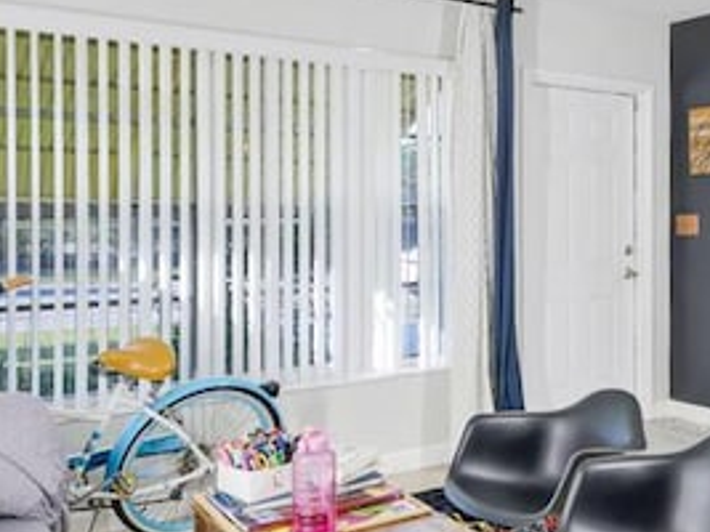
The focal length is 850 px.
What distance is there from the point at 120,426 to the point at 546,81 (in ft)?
8.95

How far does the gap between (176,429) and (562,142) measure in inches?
102

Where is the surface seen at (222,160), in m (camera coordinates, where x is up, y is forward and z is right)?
(0.46, 3.86, -0.54)

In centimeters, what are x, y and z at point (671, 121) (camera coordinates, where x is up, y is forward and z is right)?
(89, 496, 195)

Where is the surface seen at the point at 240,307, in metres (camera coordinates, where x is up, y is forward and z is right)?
(-0.17, 3.94, -0.47)

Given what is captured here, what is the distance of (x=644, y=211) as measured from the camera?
4.94m

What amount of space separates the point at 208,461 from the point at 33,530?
3.20ft

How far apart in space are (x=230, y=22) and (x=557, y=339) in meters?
2.45

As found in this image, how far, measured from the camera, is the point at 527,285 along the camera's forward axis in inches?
182

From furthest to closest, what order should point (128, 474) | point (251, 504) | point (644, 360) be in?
1. point (644, 360)
2. point (128, 474)
3. point (251, 504)

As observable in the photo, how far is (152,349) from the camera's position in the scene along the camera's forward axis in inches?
137

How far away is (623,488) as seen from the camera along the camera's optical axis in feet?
7.53

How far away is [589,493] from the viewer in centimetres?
232

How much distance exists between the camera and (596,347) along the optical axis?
495 cm

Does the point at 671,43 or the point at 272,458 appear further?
the point at 671,43

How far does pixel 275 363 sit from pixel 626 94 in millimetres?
2604

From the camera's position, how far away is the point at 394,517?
7.61 feet

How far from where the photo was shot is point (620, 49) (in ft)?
15.7

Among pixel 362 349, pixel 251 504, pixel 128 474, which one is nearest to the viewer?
pixel 251 504

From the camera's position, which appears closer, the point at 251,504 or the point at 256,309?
the point at 251,504

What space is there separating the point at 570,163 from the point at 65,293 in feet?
8.82

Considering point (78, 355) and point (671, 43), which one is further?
point (671, 43)

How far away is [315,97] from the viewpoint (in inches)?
159
